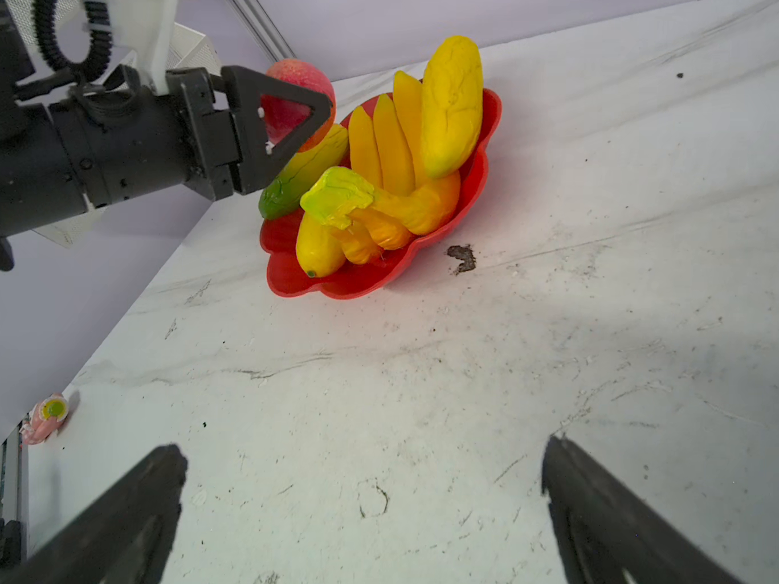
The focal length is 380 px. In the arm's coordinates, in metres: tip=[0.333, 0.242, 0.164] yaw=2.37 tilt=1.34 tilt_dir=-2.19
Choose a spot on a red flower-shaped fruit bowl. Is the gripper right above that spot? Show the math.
Red flower-shaped fruit bowl: pixel (280, 240)
Going straight down, the gripper lands at: (522, 566)
Offset right in the picture ≈ -0.149 m
Offset up in the picture ≈ 0.252 m
Picture right, in the arm's axes = (cos(yaw), sin(yaw)) = (cos(2.37), sin(2.37)) = (-0.717, 0.697)
Picture up, in the arm's axes = (-sin(yaw), cos(yaw)) = (-0.697, -0.717)
Move = offset right · picture right + offset up · picture up = -0.149 · (-0.717, 0.697) + 0.252 · (-0.697, -0.717) = (-0.069, -0.285) m
Goal = tip + move = (0.333, 0.242) + (-0.069, -0.285) = (0.264, -0.043) m
Distance to move = √((-0.069)² + (-0.285)²) = 0.293 m
Lined up (within 0.02 m)? 0.293 ≥ 0.02, so no
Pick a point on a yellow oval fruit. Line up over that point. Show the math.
Yellow oval fruit: pixel (454, 69)
Going straight down, the gripper lands at: (522, 566)
Offset right in the picture ≈ 0.061 m (measured parallel to the ground, though from here the point appears left of the landing spot)
Offset up in the picture ≈ 0.267 m
Picture right, in the arm's axes = (cos(yaw), sin(yaw)) = (cos(2.37), sin(2.37)) = (-0.717, 0.697)
Picture up, in the arm's axes = (-sin(yaw), cos(yaw)) = (-0.697, -0.717)
Move = offset right · picture right + offset up · picture up = 0.061 · (-0.717, 0.697) + 0.267 · (-0.697, -0.717) = (-0.230, -0.149) m
Goal = tip + move = (0.333, 0.242) + (-0.230, -0.149) = (0.103, 0.093) m
Distance to move = √((-0.230)² + (-0.149)²) = 0.274 m
Lined up to begin with (within 0.02 m)? 0.274 ≥ 0.02, so no
